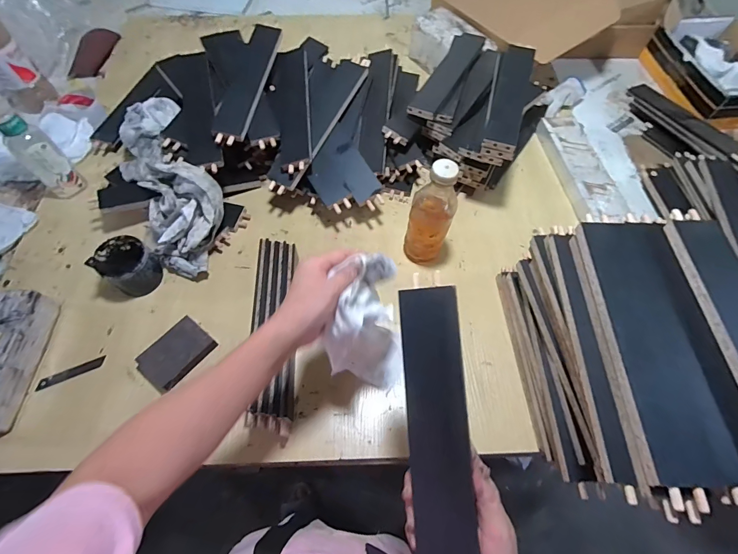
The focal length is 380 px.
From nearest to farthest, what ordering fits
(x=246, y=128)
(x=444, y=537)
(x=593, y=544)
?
(x=444, y=537), (x=246, y=128), (x=593, y=544)

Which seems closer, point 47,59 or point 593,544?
point 47,59

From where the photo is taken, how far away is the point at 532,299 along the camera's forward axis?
54.7cm

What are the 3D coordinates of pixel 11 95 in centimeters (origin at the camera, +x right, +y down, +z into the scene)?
(-82.3, -41.8, 87.1)

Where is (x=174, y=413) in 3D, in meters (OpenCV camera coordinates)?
(-0.183, 0.128, 0.354)

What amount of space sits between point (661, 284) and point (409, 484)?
0.354 meters

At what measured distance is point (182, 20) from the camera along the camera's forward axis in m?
1.052

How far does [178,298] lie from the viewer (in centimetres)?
65.7

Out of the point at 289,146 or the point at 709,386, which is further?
the point at 289,146

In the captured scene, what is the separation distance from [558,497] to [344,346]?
4.104ft

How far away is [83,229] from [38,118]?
0.284 m

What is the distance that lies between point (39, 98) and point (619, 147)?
136.5 centimetres

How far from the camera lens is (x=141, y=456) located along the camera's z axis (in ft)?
1.109

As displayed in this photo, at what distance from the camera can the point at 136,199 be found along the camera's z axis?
0.688m

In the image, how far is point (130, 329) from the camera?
608 millimetres

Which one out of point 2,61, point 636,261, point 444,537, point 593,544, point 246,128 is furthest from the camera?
point 593,544

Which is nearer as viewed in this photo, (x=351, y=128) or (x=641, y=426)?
(x=641, y=426)

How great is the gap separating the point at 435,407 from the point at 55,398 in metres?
0.588

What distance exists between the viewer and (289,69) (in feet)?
2.548

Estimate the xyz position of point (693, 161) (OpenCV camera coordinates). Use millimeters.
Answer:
(688, -245, 800)

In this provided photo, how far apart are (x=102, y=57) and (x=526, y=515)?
187.3 centimetres

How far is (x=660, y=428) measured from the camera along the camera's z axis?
35.7 cm

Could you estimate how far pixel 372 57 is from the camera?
0.784 metres
